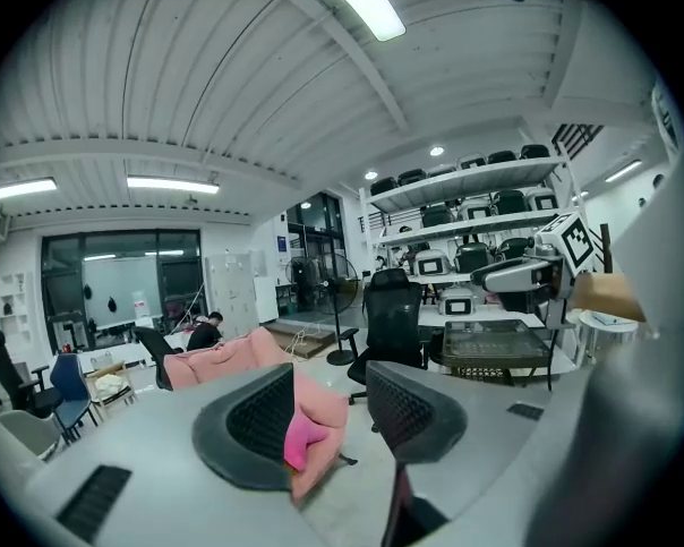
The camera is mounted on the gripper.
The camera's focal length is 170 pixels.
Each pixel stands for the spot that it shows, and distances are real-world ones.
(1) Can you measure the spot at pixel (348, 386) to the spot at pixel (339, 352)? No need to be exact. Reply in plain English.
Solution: Estimated: 71 centimetres.
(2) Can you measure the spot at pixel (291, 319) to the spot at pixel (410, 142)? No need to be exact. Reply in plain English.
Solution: Estimated: 363 centimetres.
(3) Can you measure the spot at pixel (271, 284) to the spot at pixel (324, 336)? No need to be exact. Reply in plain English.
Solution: Estimated: 193 centimetres.
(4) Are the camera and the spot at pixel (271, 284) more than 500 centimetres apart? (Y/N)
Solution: N
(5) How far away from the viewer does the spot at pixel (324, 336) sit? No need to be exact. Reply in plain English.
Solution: Roughly 253 centimetres.
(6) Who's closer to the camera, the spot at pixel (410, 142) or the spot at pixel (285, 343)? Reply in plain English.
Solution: That would be the spot at pixel (410, 142).
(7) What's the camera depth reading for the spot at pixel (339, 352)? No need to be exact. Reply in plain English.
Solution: Looks like 222 centimetres.
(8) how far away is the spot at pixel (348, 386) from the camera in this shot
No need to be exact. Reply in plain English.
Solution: The spot at pixel (348, 386) sits about 152 centimetres away.
